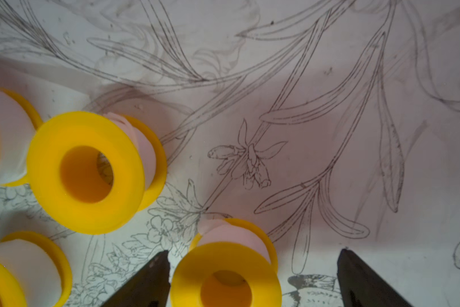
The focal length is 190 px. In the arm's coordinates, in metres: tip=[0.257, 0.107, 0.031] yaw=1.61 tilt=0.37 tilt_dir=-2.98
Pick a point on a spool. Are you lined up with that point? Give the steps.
Spool: pixel (225, 291)
Going straight down, the gripper lands at: (255, 263)
Offset right in the image ≈ -0.016 m
Offset up in the image ≈ -0.017 m
Image right, in the arm's axes = (cos(yaw), sin(yaw)) = (cos(1.61), sin(1.61)) = (-0.039, 0.999)
Image up, in the arm's axes = (-sin(yaw), cos(yaw)) = (-0.999, -0.039)
Move = offset right · image right + offset up · image up = -0.016 · (-0.039, 0.999) + (-0.017) · (-0.999, -0.039) = (0.018, -0.015) m
Goal = tip + move = (0.257, 0.107) + (0.018, -0.015) = (0.275, 0.092) m
Distance to move = √(0.018² + (-0.015)²) = 0.023 m
Lined up (within 0.02 m)? 0.023 ≥ 0.02, so no
